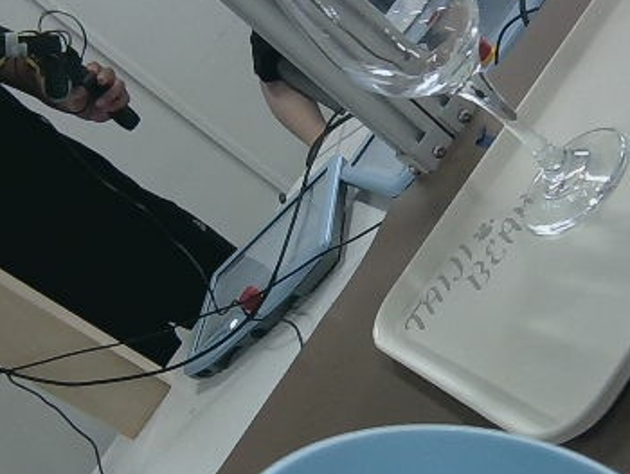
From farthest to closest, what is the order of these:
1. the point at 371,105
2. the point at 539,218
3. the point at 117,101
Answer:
the point at 117,101 → the point at 371,105 → the point at 539,218

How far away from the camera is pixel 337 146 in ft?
3.88

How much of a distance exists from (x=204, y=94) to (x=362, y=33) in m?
2.12

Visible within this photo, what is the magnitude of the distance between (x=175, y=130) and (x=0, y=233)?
1.18 meters

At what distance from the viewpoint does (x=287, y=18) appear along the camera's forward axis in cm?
57.1

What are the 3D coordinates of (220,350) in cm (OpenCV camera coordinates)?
(-11.4, 13.8, 102.1)

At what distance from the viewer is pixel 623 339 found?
1.125ft

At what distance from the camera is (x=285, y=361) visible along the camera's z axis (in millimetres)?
902

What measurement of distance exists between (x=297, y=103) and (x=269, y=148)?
0.94m

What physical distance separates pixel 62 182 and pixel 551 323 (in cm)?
113.0

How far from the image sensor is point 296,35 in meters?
0.57

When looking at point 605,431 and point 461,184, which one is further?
point 461,184

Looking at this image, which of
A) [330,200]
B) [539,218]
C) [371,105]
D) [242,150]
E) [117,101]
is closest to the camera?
[539,218]

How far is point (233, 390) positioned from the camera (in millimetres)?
986

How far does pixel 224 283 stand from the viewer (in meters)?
1.17

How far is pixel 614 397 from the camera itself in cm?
32.1

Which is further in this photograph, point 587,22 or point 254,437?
point 254,437

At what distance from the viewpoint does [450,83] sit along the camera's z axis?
1.342ft

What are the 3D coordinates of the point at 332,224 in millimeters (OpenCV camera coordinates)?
(20, -15, 975)

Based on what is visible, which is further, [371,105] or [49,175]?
[49,175]

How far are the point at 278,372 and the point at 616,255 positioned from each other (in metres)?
0.57

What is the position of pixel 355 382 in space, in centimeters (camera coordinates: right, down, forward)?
(2.5, 9.1, 51.9)
